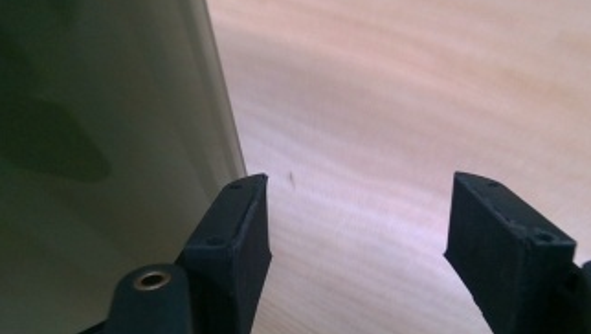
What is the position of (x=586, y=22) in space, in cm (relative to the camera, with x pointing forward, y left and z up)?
(26.8, -20.6, 10.3)

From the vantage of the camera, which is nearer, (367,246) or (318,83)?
(367,246)

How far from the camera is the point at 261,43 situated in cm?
29.6

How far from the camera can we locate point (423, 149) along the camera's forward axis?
0.730 ft

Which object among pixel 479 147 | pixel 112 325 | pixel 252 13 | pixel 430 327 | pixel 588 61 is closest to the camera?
pixel 112 325

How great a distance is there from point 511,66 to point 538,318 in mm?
226

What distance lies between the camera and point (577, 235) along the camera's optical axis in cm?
18.1

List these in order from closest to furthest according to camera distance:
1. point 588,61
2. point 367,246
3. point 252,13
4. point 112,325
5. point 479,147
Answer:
point 112,325 < point 367,246 < point 479,147 < point 588,61 < point 252,13

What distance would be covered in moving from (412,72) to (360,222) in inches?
4.56

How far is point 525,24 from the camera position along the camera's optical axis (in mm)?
274

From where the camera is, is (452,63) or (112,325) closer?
(112,325)

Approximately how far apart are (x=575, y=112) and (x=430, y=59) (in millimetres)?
94

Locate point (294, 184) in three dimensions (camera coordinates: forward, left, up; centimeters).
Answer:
(22.1, 0.0, -1.0)

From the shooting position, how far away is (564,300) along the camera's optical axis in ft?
0.217

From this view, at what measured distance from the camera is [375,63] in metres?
0.269

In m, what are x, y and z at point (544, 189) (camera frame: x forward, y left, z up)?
(0.198, -0.130, -0.012)

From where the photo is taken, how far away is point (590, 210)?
18.8 cm

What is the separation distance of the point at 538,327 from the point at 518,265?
13 millimetres

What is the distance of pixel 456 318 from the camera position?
169 millimetres

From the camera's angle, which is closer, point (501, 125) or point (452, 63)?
point (501, 125)

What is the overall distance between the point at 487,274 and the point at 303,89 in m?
0.199

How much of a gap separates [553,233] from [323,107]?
19.1cm

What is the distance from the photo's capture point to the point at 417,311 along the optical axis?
17.3cm
